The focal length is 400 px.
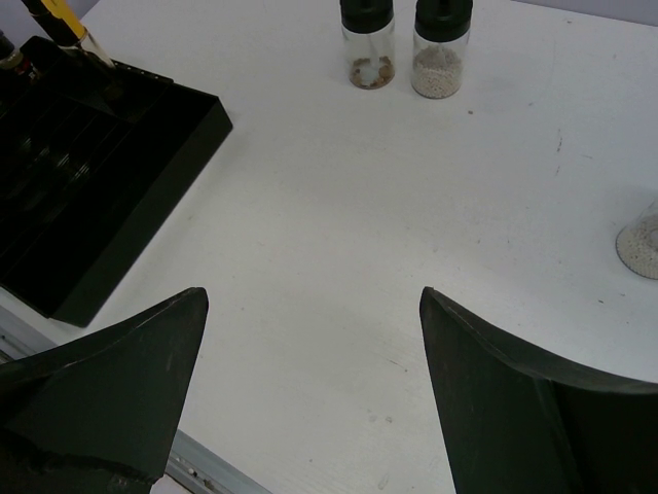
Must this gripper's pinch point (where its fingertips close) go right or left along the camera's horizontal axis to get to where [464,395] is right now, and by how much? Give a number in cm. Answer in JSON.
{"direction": "right", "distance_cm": 4.1}

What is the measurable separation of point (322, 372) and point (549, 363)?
13.36 inches

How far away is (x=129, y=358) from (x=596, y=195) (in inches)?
19.28

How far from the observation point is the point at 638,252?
0.380 m

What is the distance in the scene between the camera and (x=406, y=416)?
1.227ft

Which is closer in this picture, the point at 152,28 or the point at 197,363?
the point at 197,363

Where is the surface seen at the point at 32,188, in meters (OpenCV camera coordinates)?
(-0.406, -0.088, 0.544)

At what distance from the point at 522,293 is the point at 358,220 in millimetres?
190

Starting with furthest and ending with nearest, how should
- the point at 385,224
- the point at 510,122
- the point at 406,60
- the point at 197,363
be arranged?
the point at 406,60 → the point at 510,122 → the point at 385,224 → the point at 197,363

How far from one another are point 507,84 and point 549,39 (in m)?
0.099

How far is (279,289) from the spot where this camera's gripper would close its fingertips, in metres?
0.302

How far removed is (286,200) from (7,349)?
372 millimetres

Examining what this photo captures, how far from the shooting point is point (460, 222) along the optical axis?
446 millimetres

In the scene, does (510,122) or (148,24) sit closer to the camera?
(510,122)

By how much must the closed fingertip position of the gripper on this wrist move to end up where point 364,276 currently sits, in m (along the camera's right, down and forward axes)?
(0.044, 0.008, 0.288)

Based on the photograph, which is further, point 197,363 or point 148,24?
point 148,24

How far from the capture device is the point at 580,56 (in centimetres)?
51.6

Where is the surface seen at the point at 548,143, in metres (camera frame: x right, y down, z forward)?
(0.258, -0.129, 0.470)

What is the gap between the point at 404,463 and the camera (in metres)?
0.358

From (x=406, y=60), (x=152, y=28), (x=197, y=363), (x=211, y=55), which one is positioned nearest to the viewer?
(x=197, y=363)

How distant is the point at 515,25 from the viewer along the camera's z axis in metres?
0.555

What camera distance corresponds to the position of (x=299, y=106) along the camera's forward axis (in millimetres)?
553

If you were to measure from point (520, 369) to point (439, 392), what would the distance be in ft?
0.174

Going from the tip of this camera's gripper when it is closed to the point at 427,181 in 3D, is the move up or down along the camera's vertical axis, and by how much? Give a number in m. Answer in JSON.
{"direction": "up", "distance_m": 0.101}

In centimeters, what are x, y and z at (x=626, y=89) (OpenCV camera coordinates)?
(36.3, -20.0, 48.5)

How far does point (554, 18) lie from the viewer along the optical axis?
0.550 metres

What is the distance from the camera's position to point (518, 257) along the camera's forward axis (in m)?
0.420
